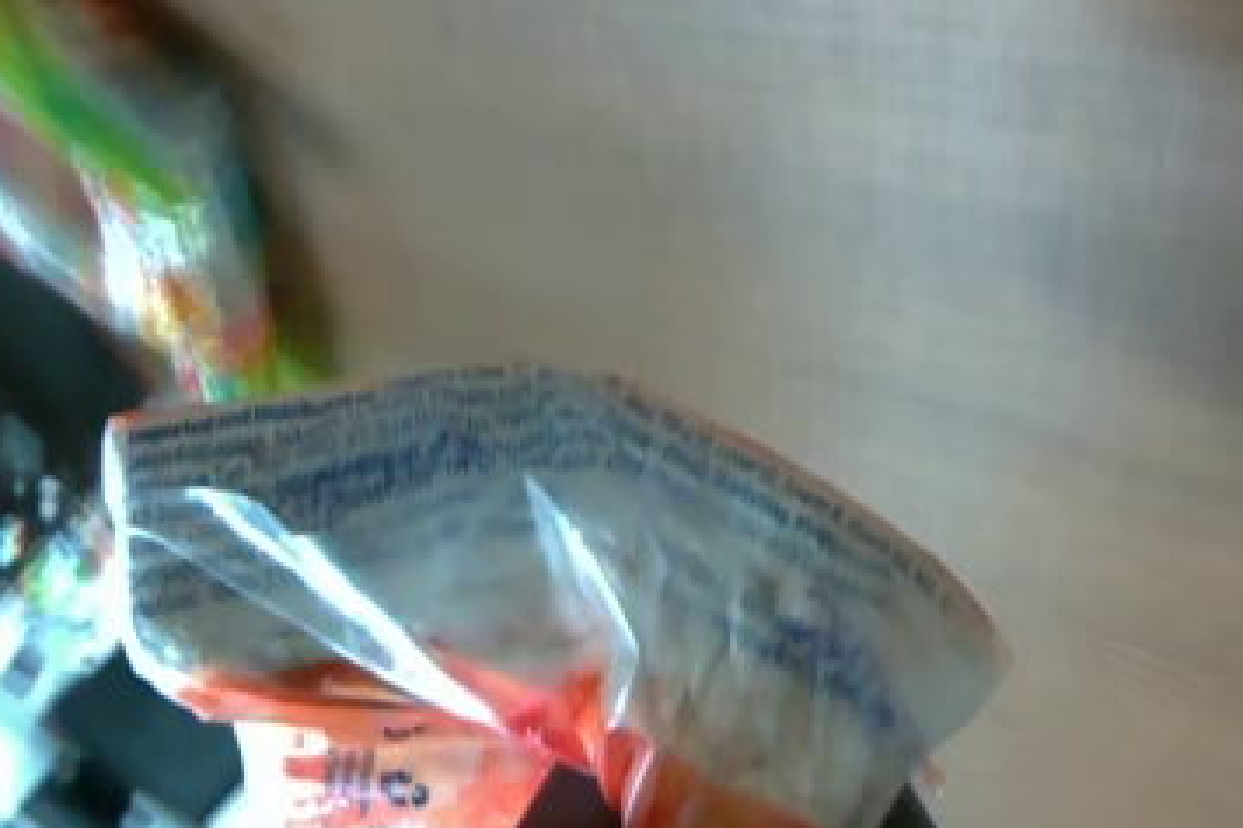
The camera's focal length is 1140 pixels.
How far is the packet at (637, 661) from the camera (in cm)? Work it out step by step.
Physical size ≈ 6.4 cm
Opposite edges: (107, 494), (926, 752)
Apparent size = √((926 - 107)² + (752 - 494)²) = 859 px
Distance from the camera = focal length × physical size / apparent size = 1140 × 6.4 / 859 = 8.5 cm
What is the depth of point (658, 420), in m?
0.087
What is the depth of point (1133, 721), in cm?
20.3
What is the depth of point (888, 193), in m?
0.147
